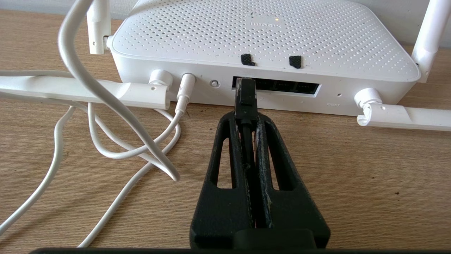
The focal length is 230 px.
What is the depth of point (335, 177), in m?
0.14
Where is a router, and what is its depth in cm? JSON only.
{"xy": [315, 48], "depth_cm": 15.9}
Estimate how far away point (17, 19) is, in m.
0.23
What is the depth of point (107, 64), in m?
0.19
